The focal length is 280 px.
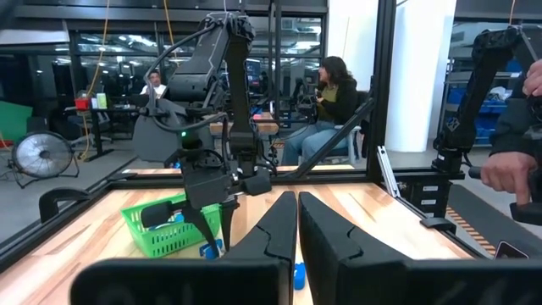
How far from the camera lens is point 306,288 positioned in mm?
371

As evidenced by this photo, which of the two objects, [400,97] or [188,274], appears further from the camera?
[400,97]

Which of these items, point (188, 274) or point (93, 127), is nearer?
point (188, 274)

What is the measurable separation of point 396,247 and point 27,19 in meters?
6.353

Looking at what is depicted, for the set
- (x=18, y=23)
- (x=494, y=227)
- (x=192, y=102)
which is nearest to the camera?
(x=192, y=102)

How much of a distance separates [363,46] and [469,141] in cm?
459.7

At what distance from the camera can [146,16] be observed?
15.053 ft

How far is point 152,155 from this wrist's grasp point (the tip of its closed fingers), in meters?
0.264

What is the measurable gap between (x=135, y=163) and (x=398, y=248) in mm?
3963

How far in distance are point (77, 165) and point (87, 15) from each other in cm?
270.7

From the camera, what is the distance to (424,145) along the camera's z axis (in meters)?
4.368

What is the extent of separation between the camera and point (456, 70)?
15.285ft

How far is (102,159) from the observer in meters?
4.060

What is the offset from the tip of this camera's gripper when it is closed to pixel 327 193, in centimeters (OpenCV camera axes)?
(13.1, 8.0, 59.9)

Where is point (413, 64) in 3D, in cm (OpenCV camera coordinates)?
(209.4, -134.1, 404.5)

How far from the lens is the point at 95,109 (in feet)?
12.305

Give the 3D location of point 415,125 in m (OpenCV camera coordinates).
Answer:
(2.237, -0.460, 4.279)

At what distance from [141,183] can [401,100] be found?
14.061ft

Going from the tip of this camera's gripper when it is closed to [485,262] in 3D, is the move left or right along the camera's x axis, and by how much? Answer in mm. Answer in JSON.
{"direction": "right", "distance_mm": 18}

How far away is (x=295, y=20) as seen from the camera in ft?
15.978

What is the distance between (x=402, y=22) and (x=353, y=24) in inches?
39.61

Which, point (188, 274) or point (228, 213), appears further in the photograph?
point (228, 213)

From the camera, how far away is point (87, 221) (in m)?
0.552

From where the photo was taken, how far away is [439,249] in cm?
46.1

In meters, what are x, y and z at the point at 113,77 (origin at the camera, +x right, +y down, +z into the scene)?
(-2.701, -1.314, 4.607)

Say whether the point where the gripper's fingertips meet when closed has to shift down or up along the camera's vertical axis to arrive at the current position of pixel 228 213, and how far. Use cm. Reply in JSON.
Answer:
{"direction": "down", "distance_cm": 6.6}

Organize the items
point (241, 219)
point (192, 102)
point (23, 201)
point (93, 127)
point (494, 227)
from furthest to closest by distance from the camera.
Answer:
point (93, 127) > point (23, 201) > point (494, 227) > point (241, 219) > point (192, 102)
